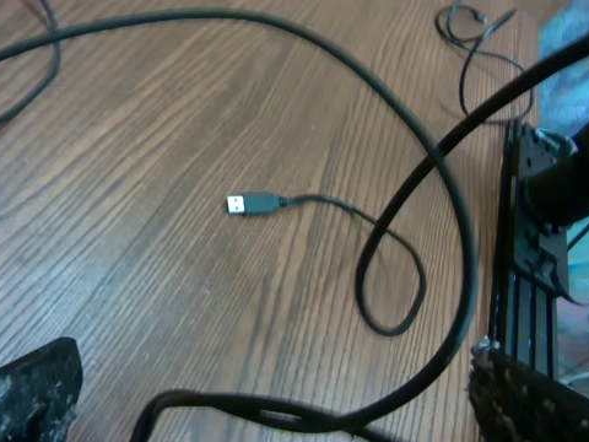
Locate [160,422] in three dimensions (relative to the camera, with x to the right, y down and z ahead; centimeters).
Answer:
(-7.6, 11.3, 22.0)

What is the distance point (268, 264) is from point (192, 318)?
6.9 centimetres

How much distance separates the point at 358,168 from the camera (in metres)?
0.381

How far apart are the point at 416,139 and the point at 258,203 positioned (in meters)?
0.221

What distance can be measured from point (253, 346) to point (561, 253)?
332mm

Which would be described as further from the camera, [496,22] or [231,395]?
[496,22]

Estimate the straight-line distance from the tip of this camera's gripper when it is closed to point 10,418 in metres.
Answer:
0.054

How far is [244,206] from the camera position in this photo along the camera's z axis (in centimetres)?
30.5

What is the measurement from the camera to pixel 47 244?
0.236 metres

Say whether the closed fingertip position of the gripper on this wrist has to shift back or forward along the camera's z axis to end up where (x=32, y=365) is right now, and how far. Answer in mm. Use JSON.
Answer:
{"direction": "back", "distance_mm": 21}

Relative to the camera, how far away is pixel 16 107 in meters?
0.265

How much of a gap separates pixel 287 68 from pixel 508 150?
29.4 centimetres

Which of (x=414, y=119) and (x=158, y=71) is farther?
(x=414, y=119)

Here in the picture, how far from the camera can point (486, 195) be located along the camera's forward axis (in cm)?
44.9

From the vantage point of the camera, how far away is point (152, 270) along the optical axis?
10.10 inches

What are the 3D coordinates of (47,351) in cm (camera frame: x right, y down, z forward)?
(-5.2, 2.7, 8.1)

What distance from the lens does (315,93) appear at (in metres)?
0.404

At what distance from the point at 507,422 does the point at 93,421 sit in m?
0.206

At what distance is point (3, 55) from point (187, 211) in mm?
173

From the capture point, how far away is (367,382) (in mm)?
286

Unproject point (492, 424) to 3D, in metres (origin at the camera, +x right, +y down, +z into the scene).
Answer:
(0.044, 0.045, 0.089)

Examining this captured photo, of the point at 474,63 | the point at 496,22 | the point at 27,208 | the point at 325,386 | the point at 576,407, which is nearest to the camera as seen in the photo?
the point at 576,407

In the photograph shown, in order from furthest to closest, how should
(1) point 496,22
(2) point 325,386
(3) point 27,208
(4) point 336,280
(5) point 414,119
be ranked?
(1) point 496,22
(5) point 414,119
(4) point 336,280
(2) point 325,386
(3) point 27,208

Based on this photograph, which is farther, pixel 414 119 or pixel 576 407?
pixel 414 119

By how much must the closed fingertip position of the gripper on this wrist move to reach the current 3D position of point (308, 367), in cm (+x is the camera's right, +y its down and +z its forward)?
(1.3, 6.6, 17.7)

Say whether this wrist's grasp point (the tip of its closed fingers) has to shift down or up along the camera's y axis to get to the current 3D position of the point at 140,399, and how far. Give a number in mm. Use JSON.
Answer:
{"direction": "down", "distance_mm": 67}

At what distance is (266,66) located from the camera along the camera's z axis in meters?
0.392
